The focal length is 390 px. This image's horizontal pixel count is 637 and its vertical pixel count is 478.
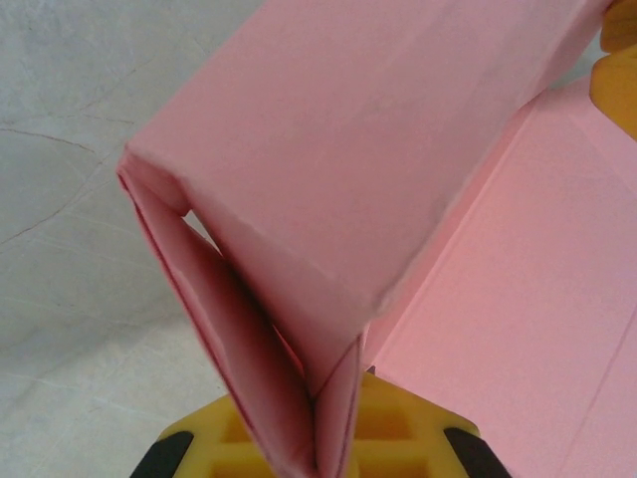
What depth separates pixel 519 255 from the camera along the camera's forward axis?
6.46 inches

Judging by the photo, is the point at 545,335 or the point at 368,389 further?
the point at 545,335

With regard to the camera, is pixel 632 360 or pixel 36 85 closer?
pixel 36 85

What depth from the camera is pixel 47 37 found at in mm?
136

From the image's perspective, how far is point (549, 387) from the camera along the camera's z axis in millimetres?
162

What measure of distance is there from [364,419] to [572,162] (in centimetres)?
16.1

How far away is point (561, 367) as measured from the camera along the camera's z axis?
0.164m

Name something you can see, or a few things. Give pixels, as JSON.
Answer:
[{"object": "paper box", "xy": [328, 169]}]

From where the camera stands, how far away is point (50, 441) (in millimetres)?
129

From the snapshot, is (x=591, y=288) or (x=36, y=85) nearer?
(x=36, y=85)

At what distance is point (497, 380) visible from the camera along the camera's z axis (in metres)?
0.159

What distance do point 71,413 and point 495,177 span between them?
0.183 m

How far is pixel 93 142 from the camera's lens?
137 millimetres

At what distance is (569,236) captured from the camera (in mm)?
169

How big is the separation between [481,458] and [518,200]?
5.34 inches

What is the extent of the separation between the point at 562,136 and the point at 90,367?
0.211 m

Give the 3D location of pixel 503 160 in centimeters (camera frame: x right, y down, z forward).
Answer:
(8.1, -3.4, 16.5)

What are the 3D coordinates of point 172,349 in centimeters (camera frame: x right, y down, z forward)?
(-5.0, 3.9, 14.0)
